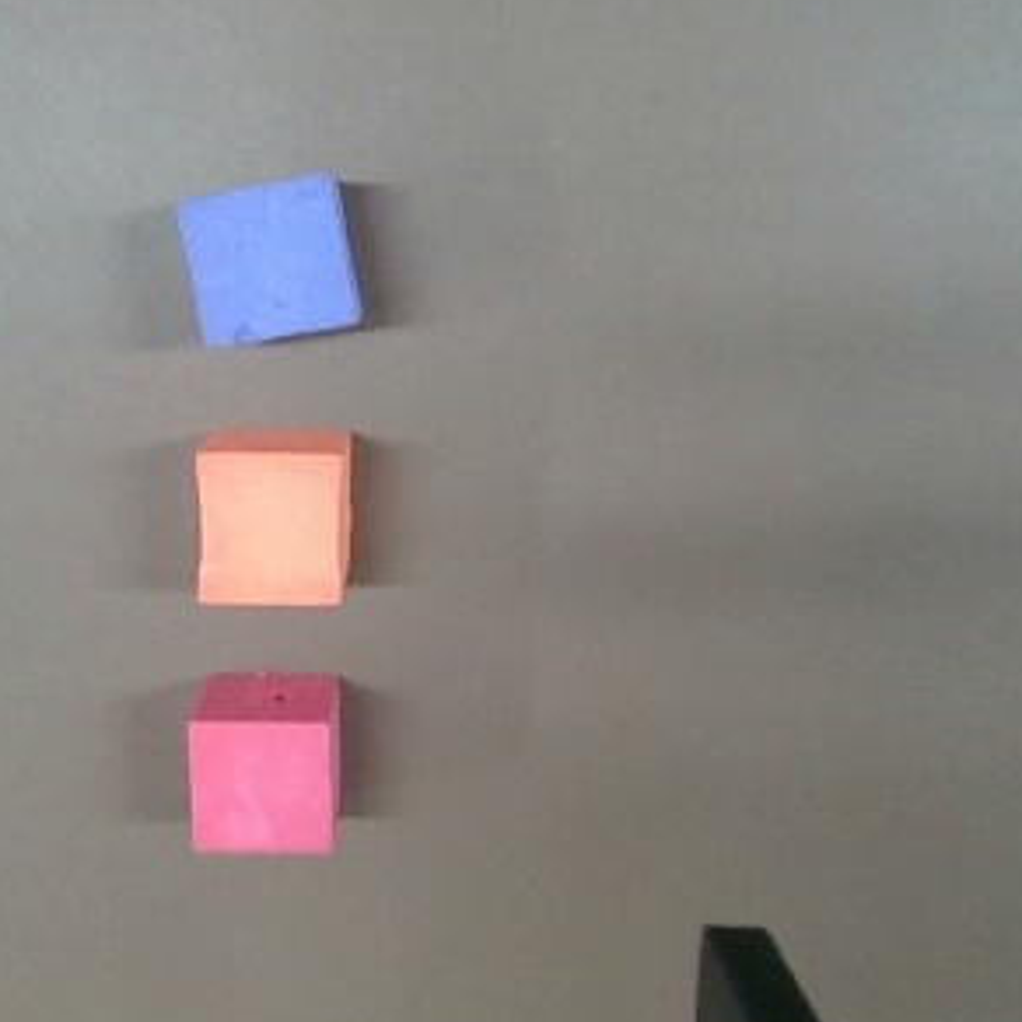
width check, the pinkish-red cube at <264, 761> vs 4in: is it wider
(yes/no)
no
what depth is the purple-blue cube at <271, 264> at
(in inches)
20.9
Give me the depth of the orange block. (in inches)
21.7
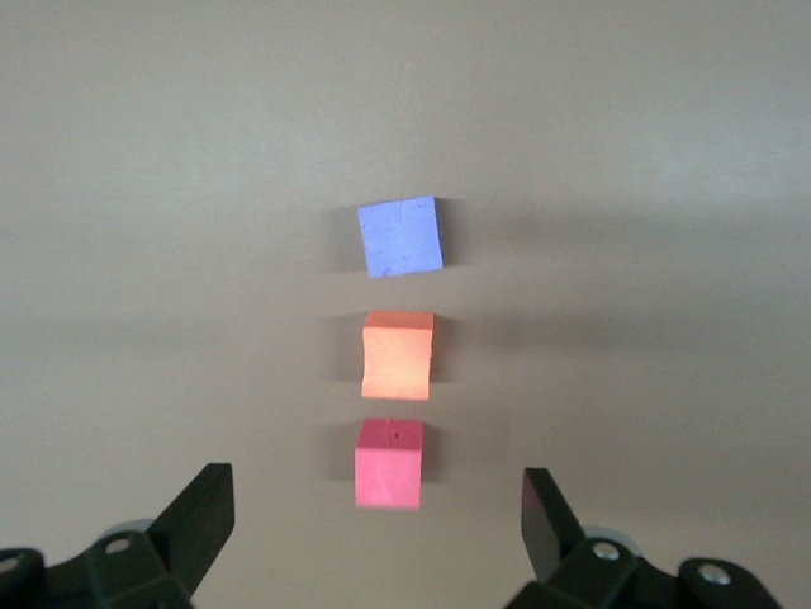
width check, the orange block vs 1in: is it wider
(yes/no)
yes
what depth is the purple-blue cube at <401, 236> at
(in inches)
15.6
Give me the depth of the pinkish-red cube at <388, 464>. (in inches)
17.6
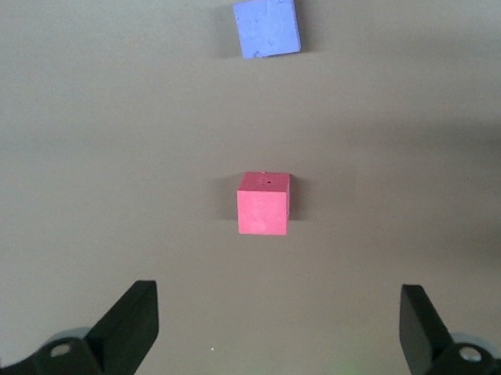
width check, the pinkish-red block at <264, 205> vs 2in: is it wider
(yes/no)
yes
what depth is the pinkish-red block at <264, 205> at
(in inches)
19.8
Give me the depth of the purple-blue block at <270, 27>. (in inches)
17.1
